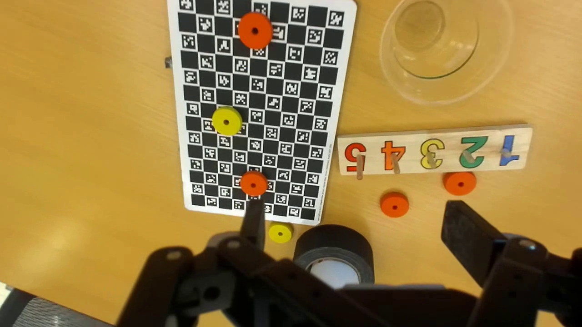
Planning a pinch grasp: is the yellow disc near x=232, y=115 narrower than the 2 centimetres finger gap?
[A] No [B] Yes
[A]
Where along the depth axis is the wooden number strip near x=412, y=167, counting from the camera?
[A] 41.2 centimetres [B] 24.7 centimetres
[A]
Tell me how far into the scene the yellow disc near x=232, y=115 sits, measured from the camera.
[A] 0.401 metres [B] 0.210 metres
[A]
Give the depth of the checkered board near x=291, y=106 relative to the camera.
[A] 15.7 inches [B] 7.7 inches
[A]
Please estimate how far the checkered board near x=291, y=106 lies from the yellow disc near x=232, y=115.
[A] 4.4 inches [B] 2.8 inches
[B]
